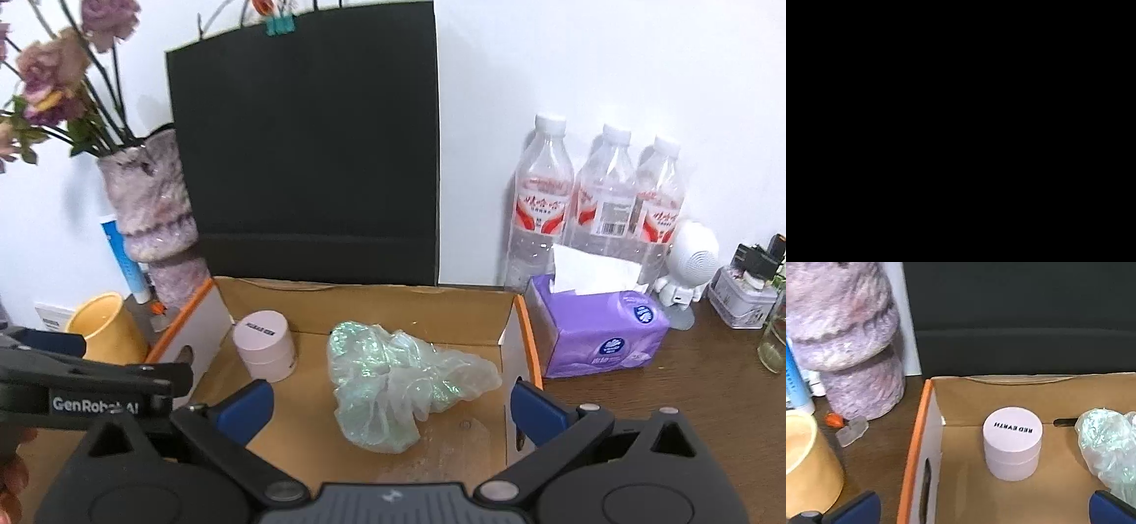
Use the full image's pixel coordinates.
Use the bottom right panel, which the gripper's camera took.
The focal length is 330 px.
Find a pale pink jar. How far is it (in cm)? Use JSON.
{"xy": [1012, 449], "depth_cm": 28.4}
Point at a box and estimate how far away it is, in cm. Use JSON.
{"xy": [918, 452], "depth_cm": 26.7}
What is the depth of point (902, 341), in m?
0.414
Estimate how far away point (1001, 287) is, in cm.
26.5
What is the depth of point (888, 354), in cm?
37.4
